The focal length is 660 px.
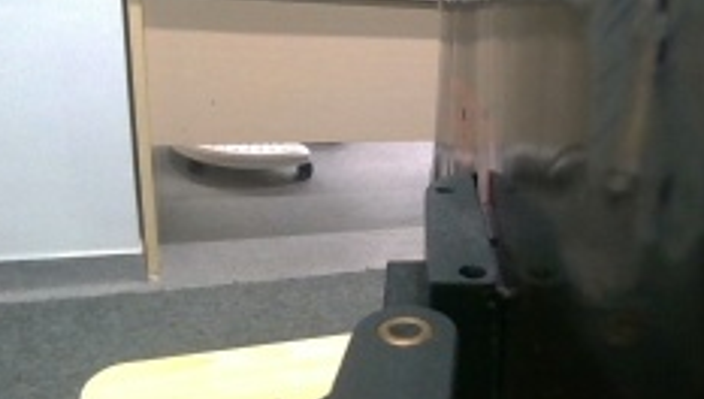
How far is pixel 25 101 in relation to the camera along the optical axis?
1.348 metres

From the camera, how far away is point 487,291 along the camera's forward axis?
0.282 ft

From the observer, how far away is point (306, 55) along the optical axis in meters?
1.451

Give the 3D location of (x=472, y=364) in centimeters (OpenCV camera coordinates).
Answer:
(1.6, 2.2, 8.7)

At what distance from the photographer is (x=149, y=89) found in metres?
1.409

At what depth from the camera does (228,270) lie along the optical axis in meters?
1.627

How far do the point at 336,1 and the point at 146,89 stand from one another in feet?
1.426

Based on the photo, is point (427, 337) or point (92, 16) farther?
point (92, 16)

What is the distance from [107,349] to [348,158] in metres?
1.117

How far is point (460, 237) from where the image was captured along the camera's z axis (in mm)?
98

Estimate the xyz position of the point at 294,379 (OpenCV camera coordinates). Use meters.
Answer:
(-0.037, 0.120, 0.448)

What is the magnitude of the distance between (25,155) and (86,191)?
13.3 centimetres

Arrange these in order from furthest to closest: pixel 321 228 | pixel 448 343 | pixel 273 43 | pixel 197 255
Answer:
1. pixel 321 228
2. pixel 197 255
3. pixel 273 43
4. pixel 448 343

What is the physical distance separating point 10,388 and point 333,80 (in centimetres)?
86.8

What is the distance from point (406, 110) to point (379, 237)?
0.403 m

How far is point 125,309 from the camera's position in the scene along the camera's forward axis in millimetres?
1467

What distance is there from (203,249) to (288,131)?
400 mm

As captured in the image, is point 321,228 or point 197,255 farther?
point 321,228

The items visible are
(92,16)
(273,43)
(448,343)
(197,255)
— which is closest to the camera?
(448,343)

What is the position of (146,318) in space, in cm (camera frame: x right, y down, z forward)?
(-42.9, 25.2, 144.9)

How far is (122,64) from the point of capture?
135.7 centimetres

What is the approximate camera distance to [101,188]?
146.4 cm

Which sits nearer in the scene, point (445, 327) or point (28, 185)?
point (445, 327)
